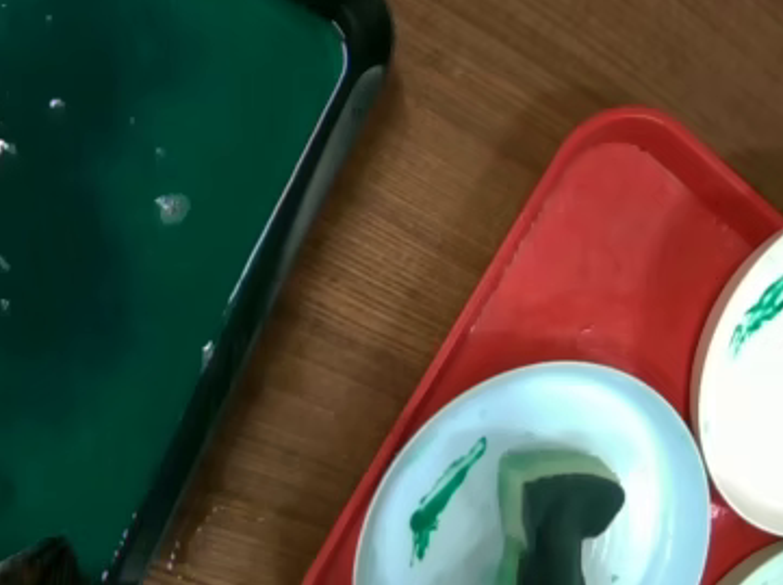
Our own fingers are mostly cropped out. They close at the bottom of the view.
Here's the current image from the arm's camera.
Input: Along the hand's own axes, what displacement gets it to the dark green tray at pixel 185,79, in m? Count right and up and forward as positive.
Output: -0.096, +0.040, +0.208
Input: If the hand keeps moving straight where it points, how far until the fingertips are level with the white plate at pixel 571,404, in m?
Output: 0.216
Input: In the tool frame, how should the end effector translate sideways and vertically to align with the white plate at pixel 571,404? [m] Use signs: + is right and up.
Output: +0.063, -0.110
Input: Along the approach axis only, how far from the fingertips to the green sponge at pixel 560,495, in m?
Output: 0.173
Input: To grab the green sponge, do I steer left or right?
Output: right
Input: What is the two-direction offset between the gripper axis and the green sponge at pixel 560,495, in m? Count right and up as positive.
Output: +0.053, -0.129
